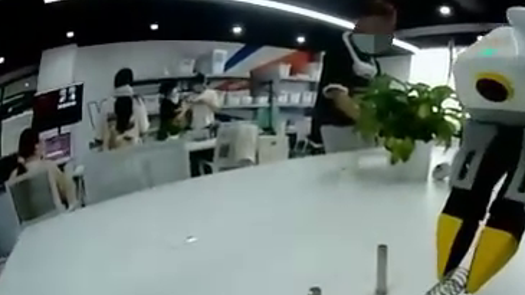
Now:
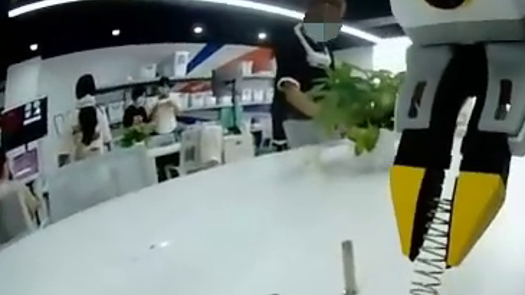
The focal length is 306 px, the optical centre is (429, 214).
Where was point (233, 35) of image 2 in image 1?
[272, 37]
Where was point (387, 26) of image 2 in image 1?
[426, 36]
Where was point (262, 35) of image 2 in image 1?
[300, 39]
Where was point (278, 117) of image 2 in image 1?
[317, 121]
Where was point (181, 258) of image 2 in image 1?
[219, 248]
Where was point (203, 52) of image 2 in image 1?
[241, 52]
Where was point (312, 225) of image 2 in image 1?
[347, 228]
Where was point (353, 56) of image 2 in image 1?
[392, 65]
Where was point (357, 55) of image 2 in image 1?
[396, 64]
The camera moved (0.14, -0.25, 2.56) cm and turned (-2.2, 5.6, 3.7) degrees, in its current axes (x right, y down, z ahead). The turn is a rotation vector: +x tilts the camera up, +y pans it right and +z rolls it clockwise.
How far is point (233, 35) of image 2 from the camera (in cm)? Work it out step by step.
Same point in image 1: (272, 37)
Lens distortion: too large to triangulate
Depth ≈ 324.9 cm
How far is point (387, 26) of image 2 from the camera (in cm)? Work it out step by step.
Same point in image 1: (426, 36)
Lens distortion: too large to triangulate
Depth ≈ 441.6 cm
